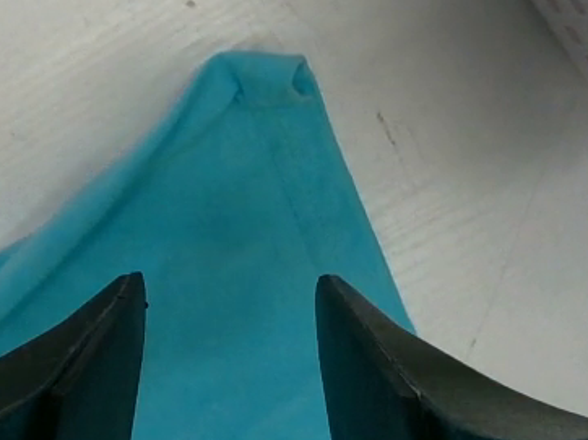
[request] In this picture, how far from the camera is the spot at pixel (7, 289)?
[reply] 6.9 in
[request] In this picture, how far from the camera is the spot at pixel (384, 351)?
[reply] 4.0 in
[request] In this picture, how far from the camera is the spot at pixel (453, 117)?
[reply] 7.9 in
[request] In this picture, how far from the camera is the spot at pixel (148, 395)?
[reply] 7.6 in
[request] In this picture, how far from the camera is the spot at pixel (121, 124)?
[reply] 7.0 in
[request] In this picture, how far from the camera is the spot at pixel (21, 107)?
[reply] 6.8 in
